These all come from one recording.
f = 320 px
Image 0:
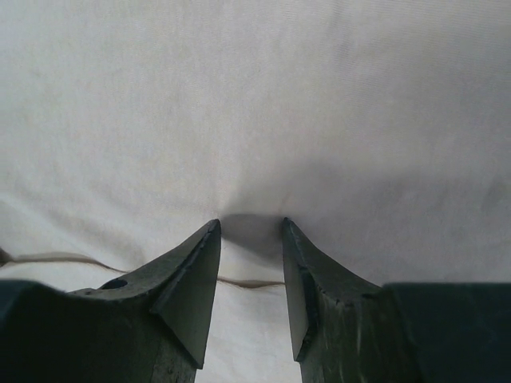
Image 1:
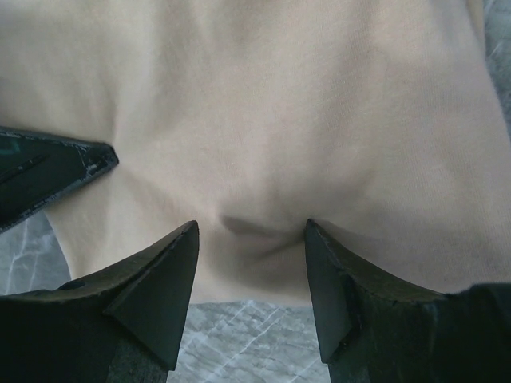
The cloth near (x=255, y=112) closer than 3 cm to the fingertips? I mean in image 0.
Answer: no
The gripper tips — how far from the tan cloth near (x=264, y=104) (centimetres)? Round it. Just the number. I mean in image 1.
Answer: 6
